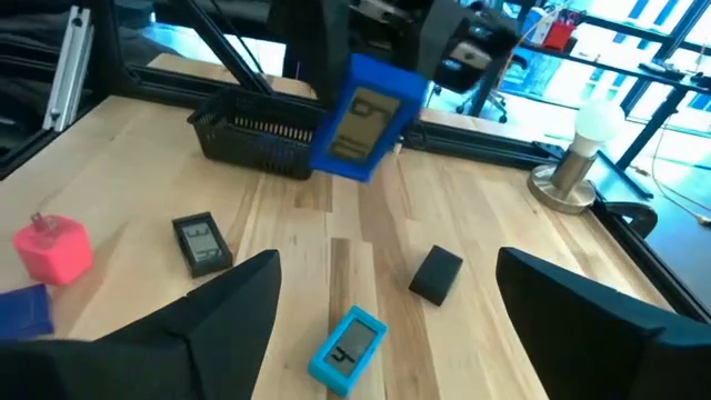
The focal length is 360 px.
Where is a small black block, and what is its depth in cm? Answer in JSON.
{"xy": [437, 273], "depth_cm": 35.5}
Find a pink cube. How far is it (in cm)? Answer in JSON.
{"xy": [52, 249], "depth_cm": 25.4}
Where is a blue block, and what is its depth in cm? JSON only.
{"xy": [364, 115], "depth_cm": 15.0}
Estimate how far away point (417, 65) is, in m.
0.17
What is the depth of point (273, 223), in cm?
38.0
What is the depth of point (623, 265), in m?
0.47
